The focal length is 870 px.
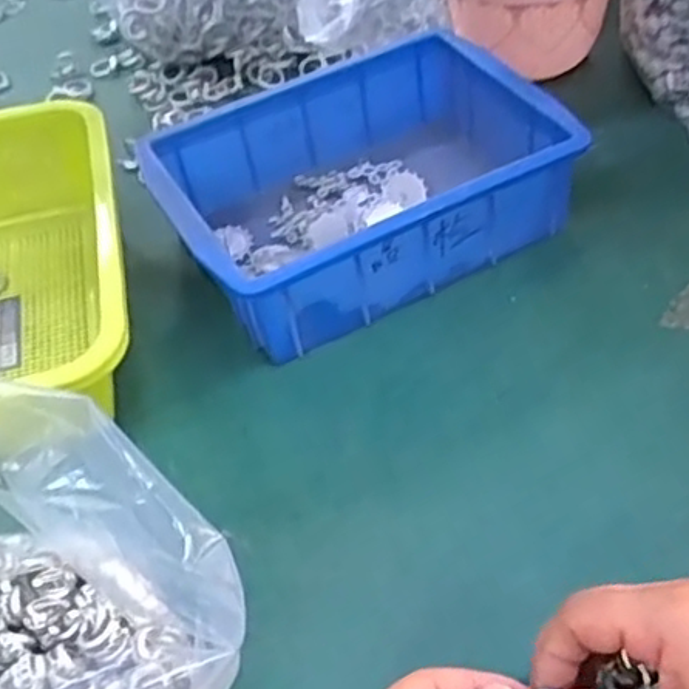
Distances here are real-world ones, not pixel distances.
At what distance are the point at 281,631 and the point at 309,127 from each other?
358 millimetres

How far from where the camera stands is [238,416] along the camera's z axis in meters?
0.501

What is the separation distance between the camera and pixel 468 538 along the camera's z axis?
0.430 metres

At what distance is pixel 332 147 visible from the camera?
0.644 metres

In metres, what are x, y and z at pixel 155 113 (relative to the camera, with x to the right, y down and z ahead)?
(-0.146, -0.178, 0.715)

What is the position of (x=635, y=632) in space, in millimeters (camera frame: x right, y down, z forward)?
(103, 102, 295)

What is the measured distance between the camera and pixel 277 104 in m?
0.607

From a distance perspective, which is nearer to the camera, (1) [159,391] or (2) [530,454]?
(2) [530,454]

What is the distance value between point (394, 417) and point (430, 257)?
0.109 meters

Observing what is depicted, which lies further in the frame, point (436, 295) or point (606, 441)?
point (436, 295)

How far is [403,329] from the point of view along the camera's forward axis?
1.759 ft

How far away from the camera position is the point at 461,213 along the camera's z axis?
52.3cm

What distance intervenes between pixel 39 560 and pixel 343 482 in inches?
6.04

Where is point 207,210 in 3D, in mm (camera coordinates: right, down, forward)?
(-92, -89, 614)

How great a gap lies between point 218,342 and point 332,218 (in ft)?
0.398

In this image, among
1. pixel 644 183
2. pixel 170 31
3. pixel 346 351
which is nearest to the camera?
pixel 346 351

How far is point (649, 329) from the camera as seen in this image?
1.674 ft

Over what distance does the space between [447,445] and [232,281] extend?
0.483 feet

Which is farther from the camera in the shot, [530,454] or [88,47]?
[88,47]

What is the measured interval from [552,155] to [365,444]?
0.666 feet

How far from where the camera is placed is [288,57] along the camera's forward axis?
745mm

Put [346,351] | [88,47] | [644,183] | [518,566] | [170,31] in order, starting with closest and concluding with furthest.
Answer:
[518,566], [346,351], [644,183], [170,31], [88,47]

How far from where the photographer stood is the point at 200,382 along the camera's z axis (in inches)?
20.52
